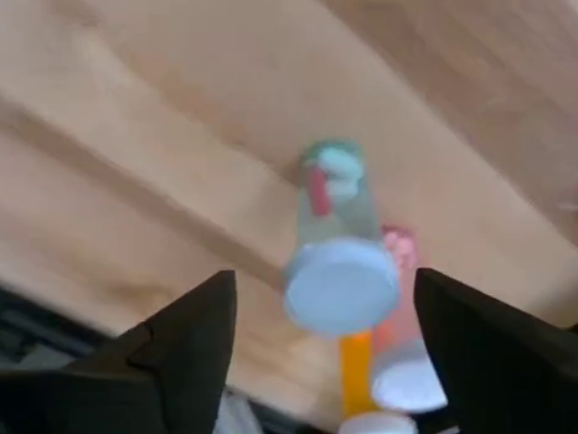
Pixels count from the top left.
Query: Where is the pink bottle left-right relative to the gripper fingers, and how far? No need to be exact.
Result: right 2 cm
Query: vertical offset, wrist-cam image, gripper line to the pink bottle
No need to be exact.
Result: down 3 cm
